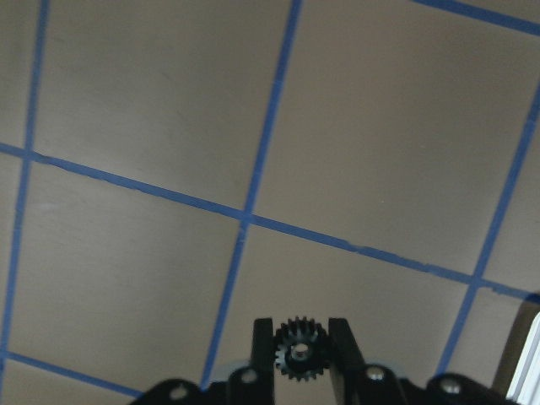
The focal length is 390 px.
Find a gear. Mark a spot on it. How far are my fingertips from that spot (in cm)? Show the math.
Where the fingertips would meet: pixel (300, 343), depth ~ 16.0 cm
Gear: pixel (300, 337), depth ~ 13.8 cm
Ahead = object depth - fingertip depth = 13.8 - 16.0 = -2.2 cm
Right of the fingertips ~ -0.2 cm
Down from the fingertips ~ -1.0 cm
Distance = sqrt(ahead**2 + right**2 + down**2) = sqrt((-2.2)**2 + (-0.2)**2 + (-1.0)**2) = 2.4 cm
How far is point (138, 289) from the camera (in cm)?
42.8
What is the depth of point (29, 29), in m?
0.386
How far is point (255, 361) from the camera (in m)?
0.120
